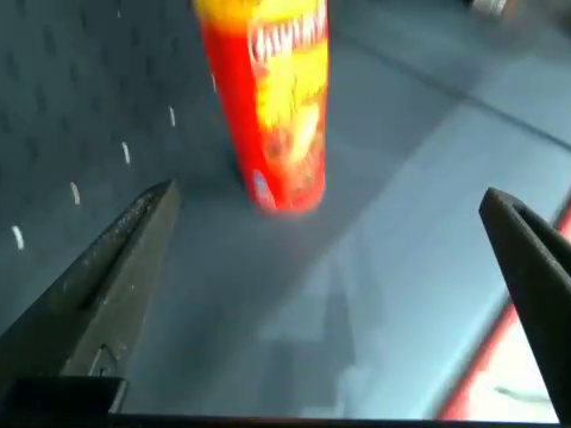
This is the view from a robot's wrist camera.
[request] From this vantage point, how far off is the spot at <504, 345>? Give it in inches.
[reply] 10.2
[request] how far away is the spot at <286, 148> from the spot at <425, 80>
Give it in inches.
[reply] 8.4
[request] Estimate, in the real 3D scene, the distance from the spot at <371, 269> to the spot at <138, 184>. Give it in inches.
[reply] 8.2
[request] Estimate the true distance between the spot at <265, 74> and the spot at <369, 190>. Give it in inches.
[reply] 6.2
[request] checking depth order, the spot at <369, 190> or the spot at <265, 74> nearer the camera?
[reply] spot at <265, 74>
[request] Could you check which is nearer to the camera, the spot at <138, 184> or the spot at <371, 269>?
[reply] spot at <371, 269>
